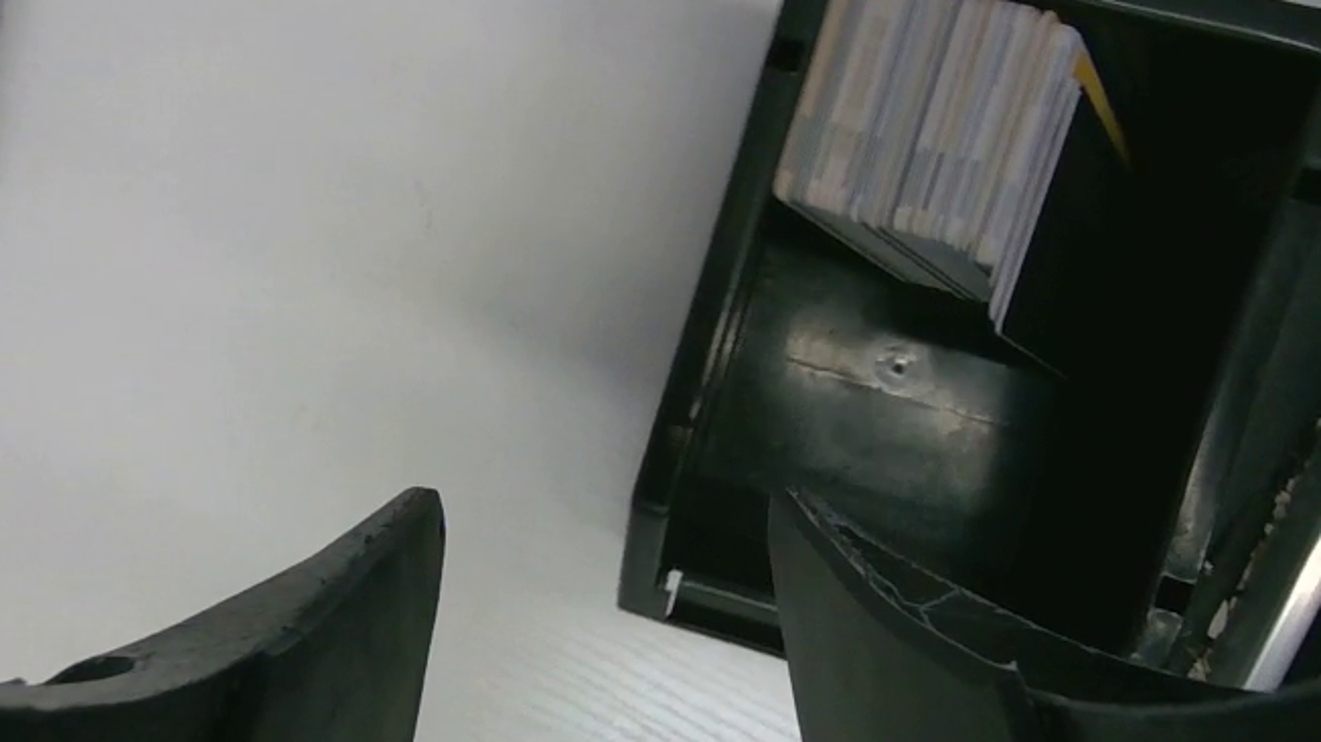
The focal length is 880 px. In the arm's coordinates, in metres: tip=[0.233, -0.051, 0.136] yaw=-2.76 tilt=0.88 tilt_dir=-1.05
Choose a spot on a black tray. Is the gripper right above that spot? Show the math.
Black tray: pixel (712, 382)
Where the gripper would land: (649, 468)
Error right in the image ≈ 0.015 m
Error up in the image ≈ 0.021 m
Image right, in the arm's axes = (cos(yaw), sin(yaw)) = (cos(-2.76), sin(-2.76)) = (-0.928, -0.372)
Image up, in the arm's axes = (-sin(yaw), cos(yaw)) = (0.372, -0.928)
Move = error right · image right + error up · image up = 0.015 · (-0.928, -0.372) + 0.021 · (0.372, -0.928) = (-0.006, -0.025) m
Goal = tip + move = (0.233, -0.051) + (-0.006, -0.025) = (0.227, -0.076) m
Distance to move = √((-0.006)² + (-0.025)²) = 0.026 m
Lined up (within 0.02 m)? 0.026 ≥ 0.02, so no
